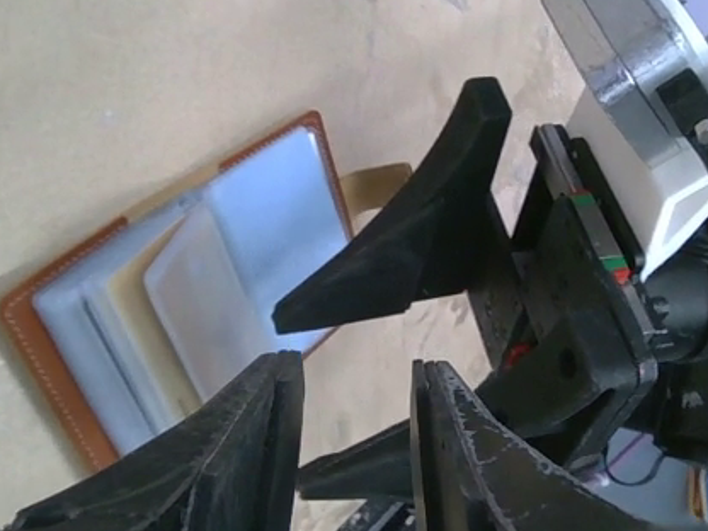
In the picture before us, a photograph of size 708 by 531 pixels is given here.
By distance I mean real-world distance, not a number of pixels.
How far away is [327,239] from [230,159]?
6.5 centimetres

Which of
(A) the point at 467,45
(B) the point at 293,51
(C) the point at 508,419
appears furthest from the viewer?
(A) the point at 467,45

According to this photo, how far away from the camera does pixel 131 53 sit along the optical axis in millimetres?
266

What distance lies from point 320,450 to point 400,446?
0.150 metres

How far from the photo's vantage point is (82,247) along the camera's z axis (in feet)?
0.849

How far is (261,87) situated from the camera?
0.314 meters

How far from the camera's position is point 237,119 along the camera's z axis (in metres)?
0.306

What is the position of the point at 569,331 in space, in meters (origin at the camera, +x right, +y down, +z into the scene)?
(0.056, 0.017, 0.186)

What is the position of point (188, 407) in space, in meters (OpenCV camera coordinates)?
(-0.061, 0.053, 0.276)

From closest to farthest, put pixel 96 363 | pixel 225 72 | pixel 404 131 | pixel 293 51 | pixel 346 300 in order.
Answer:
1. pixel 96 363
2. pixel 346 300
3. pixel 225 72
4. pixel 293 51
5. pixel 404 131

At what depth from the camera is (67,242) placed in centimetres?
25.7

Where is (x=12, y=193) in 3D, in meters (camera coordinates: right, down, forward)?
(-0.110, -0.023, 0.241)

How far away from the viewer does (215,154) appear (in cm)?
30.0

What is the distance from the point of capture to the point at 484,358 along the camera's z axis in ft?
1.599

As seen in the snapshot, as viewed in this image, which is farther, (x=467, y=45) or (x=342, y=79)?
(x=467, y=45)

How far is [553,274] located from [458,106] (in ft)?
0.208

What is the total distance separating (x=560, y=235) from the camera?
8.31 inches

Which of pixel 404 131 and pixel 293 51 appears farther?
pixel 404 131

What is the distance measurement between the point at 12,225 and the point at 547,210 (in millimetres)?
172

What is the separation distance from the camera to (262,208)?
30.8cm

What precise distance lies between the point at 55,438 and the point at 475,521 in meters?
0.228

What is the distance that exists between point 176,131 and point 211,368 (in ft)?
0.302
